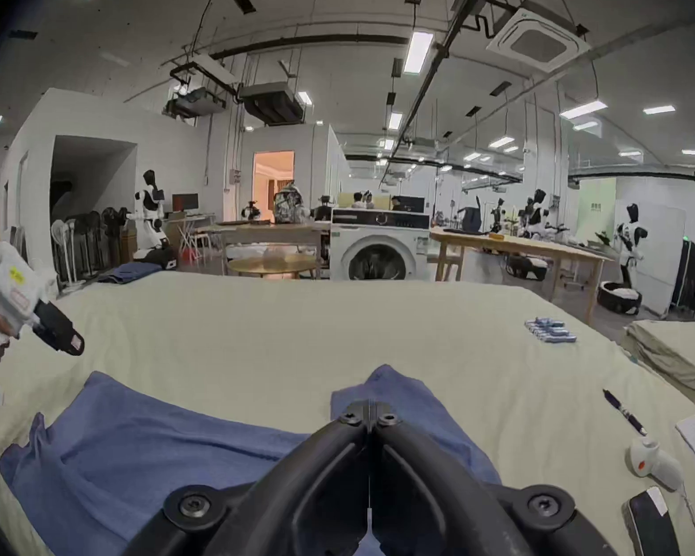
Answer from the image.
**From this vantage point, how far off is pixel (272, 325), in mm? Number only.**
585

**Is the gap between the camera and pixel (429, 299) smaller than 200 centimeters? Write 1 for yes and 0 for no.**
1

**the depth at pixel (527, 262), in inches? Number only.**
135.5

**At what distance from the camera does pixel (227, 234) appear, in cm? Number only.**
159.6

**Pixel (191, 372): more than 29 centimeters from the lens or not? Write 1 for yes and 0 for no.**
1

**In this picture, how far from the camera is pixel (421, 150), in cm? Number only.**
689.9

